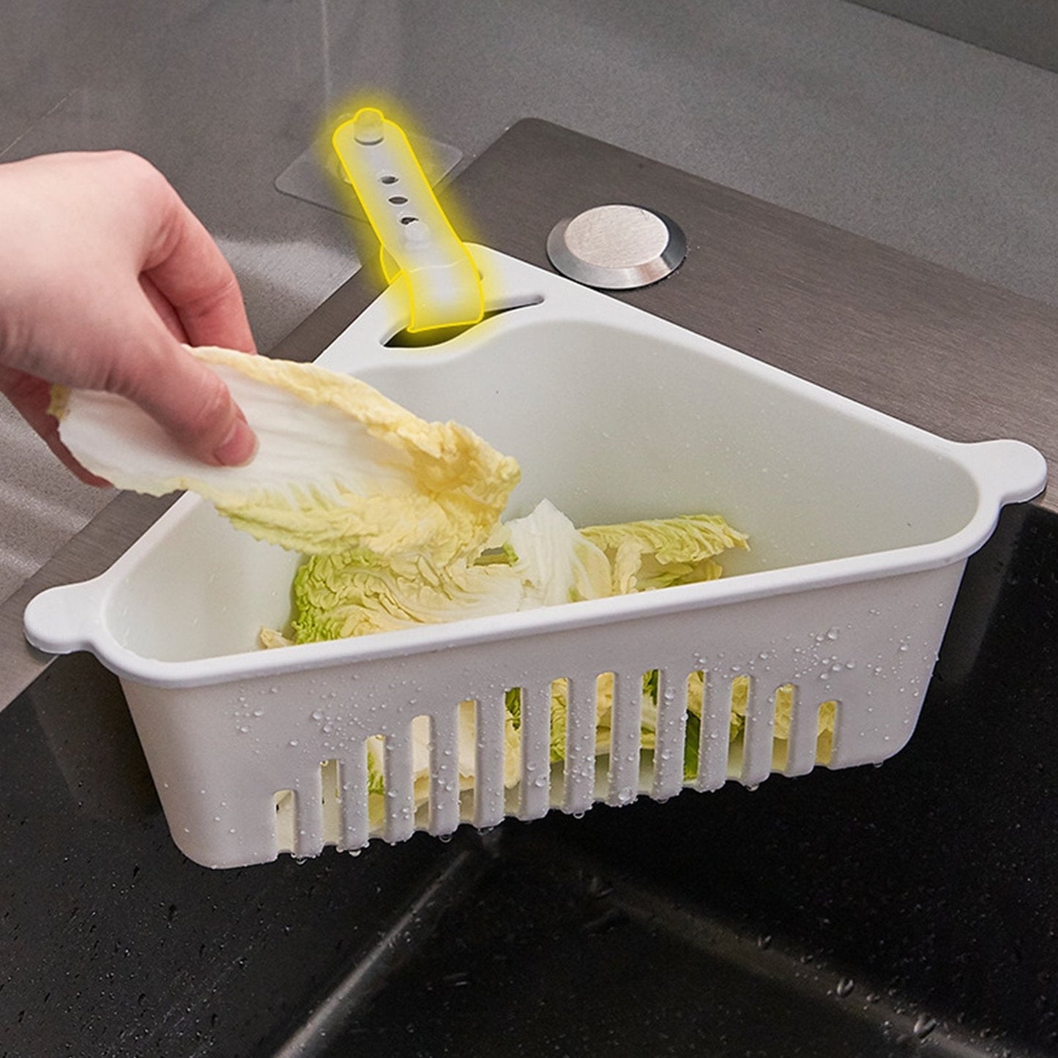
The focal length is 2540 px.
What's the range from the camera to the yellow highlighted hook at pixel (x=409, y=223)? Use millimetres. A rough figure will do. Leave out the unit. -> 790
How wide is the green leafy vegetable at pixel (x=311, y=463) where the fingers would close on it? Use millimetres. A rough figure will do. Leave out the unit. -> 49
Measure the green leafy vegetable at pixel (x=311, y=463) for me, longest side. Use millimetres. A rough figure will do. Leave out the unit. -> 124
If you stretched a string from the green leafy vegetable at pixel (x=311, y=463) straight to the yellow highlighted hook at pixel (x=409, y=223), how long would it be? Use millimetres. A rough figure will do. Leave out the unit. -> 133
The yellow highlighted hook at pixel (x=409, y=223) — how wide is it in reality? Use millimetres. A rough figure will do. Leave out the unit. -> 22
